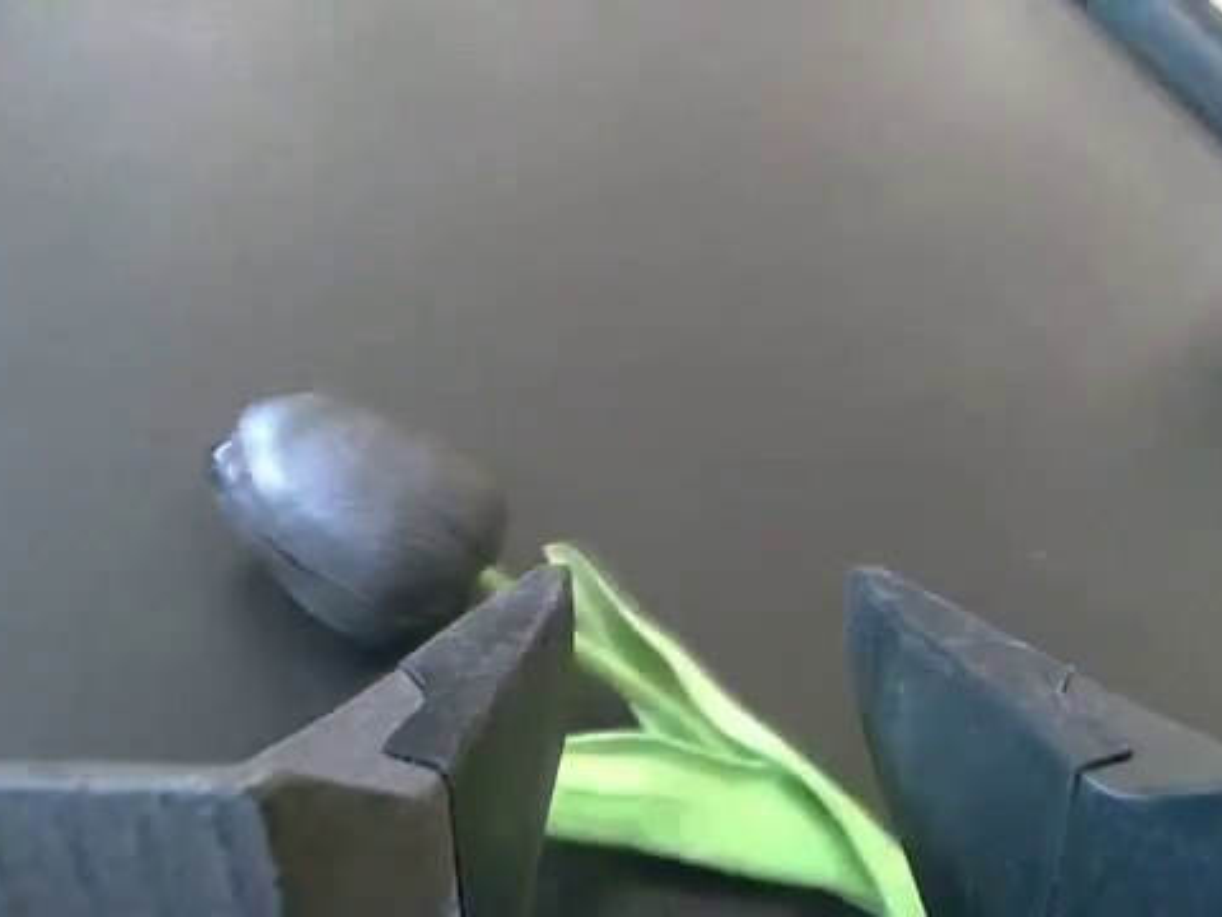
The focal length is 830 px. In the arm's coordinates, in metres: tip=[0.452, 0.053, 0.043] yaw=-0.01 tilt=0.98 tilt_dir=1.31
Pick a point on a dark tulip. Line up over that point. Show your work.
Dark tulip: pixel (365, 510)
Going straight down, the gripper lands at: (622, 700)
Gap right in the image ≈ -0.047 m
Gap up in the image ≈ 0.016 m
Image right, in the arm's axes = (cos(yaw), sin(yaw)) = (cos(-0.01), sin(-0.01)) = (1.000, -0.010)
Image up, in the arm's axes = (-sin(yaw), cos(yaw)) = (0.010, 1.000)
Move = gap right * image right + gap up * image up = -0.047 * (1.000, -0.010) + 0.016 * (0.010, 1.000) = (-0.047, 0.016) m
New position = tip + move = (0.452, 0.053) + (-0.047, 0.016) = (0.405, 0.069) m
Distance to move = sqrt((-0.047)^2 + 0.016^2) = 0.050 m
Already lined up (within 0.02 m)? 0.050 >= 0.02, so no
